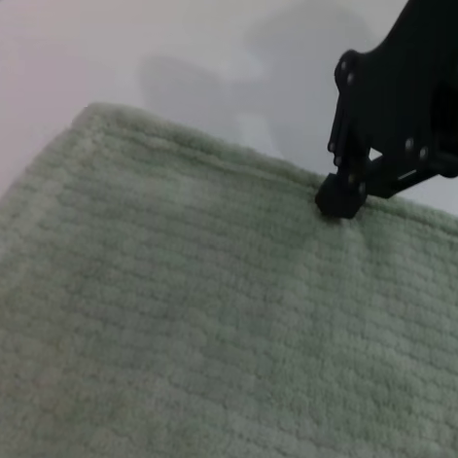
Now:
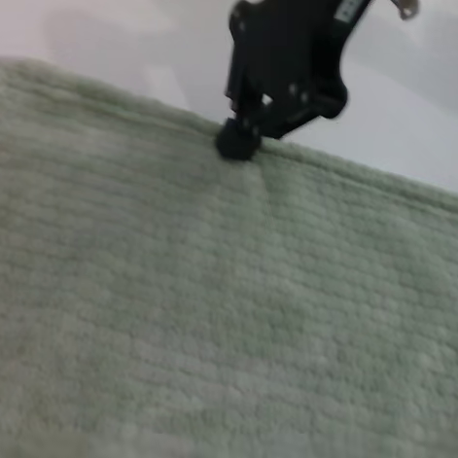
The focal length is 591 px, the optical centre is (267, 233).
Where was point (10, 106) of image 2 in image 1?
[107, 154]
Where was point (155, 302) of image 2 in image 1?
[249, 369]
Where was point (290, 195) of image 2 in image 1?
[392, 254]
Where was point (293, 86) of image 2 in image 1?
[409, 141]
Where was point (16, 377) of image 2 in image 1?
[104, 448]
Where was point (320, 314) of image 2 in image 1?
[430, 391]
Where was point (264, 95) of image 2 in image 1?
[372, 150]
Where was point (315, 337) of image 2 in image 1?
[425, 419]
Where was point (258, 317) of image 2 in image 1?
[360, 391]
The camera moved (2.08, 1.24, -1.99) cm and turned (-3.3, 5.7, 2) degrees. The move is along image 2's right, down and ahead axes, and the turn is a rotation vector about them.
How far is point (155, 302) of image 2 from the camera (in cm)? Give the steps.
In image 1: (249, 369)
Lens distortion: small
Corrected for the turn = (249, 369) rotated by (3.3, -5.7, -2) degrees = (194, 336)
Shift in x = 194 - 155 = 39 px
Pixels from centre = 194 - 267 = -73 px
Depth = (focal length × move right - pixels from centre × move ahead) / shift = (591 × 2.08 - (-73) × (-1.99)) / 39 = (1229.28 - 145.27) / 39 = 1084.01 / 39 = 27.8 cm
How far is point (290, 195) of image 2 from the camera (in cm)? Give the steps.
In image 1: (392, 254)
Lens distortion: small
Corrected for the turn = (392, 254) rotated by (3.3, -5.7, -2) degrees = (332, 217)
Shift in x = 332 - 290 = 42 px
Pixels from centre = 332 - 267 = 65 px
Depth = (focal length × move right - pixels from centre × move ahead) / shift = (591 × 2.08 - 65 × (-1.99)) / 42 = (1229.28 - (-129.35)) / 42 = 1358.63 / 42 = 32.3 cm
